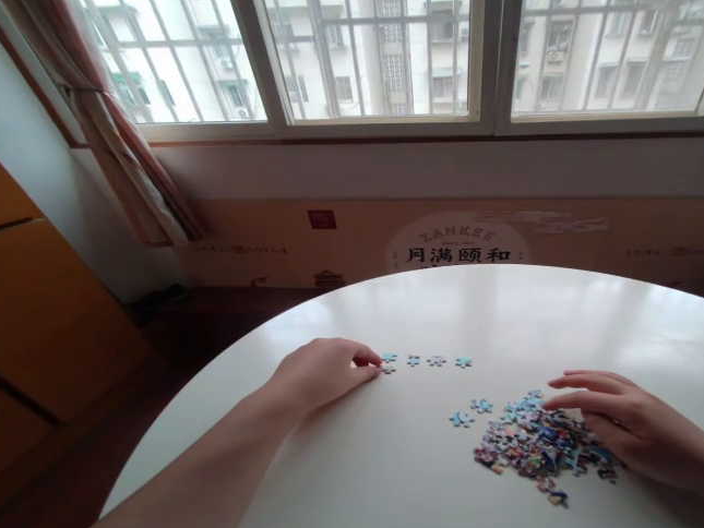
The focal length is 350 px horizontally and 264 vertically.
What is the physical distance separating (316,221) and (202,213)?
46.8cm

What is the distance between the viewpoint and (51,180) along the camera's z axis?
1.530 meters

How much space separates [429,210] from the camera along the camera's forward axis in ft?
4.396

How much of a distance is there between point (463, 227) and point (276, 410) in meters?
1.204

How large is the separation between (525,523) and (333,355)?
23.8 cm

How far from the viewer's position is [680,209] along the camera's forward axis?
1107 millimetres

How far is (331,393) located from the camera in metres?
0.329

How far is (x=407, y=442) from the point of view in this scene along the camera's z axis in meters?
0.306

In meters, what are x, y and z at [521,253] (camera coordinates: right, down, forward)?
(0.700, -0.061, 1.352)

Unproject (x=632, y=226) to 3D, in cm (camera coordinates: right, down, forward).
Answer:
(107.4, -20.2, 116.8)

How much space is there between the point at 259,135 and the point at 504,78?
861 millimetres

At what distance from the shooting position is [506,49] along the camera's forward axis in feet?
3.481

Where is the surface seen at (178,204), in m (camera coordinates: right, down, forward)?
(-0.624, -0.282, 1.521)

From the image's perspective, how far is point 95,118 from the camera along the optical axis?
52.02 inches

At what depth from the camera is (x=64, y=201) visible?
5.104 feet

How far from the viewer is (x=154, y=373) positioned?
1548 millimetres

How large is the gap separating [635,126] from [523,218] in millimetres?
532
